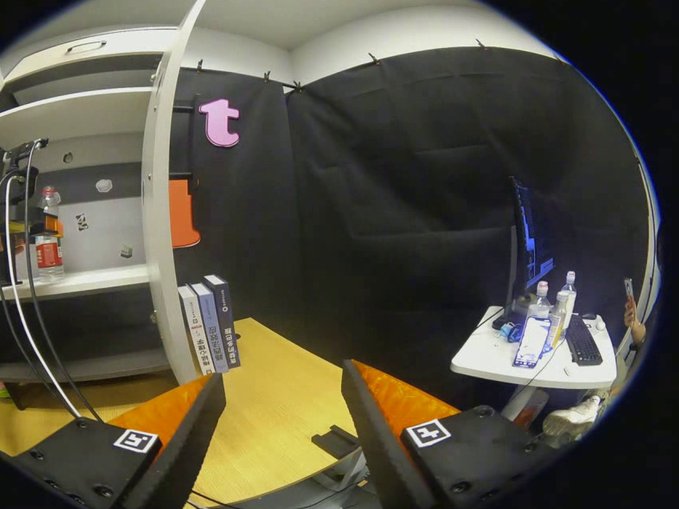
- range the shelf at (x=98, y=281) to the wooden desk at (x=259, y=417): 47.6 centimetres
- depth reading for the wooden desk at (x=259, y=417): 44.7 centimetres
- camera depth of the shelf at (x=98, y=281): 30.3 centimetres
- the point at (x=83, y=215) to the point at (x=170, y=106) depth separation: 24.0 centimetres
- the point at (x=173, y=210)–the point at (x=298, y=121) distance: 86.5 centimetres
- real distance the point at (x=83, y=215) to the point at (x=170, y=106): 56.7 centimetres
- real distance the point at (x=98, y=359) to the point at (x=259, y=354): 50.4 centimetres
